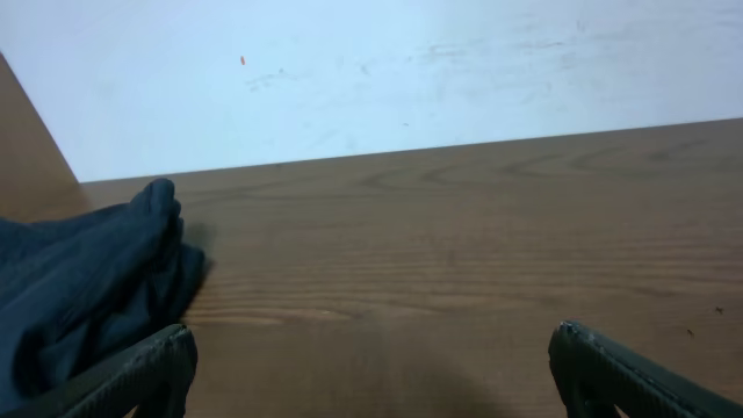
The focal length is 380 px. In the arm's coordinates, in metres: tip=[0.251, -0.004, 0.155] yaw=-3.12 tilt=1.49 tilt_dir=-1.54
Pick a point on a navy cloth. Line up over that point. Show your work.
Navy cloth: at (101, 272)
Where the gripper would land: below the image
Gap right in the image ≈ -0.202 m
Gap up in the image ≈ 0.140 m
Image right, in the arm's axes = (cos(yaw), sin(yaw)) = (cos(-3.12), sin(-3.12)) = (-1.000, -0.022)
Image up, in the arm's axes = (-sin(yaw), cos(yaw)) = (0.022, -1.000)
Move = gap right · image right + gap up · image up = -0.202 · (-1.000, -0.022) + 0.140 · (0.022, -1.000) = (0.205, -0.136) m
Goal = tip + move = (0.251, -0.004) + (0.205, -0.136) = (0.456, -0.140) m
Distance to move = √(0.205² + (-0.136)²) = 0.246 m
Lined up before moving (within 0.02 m)? 0.246 ≥ 0.02, so no
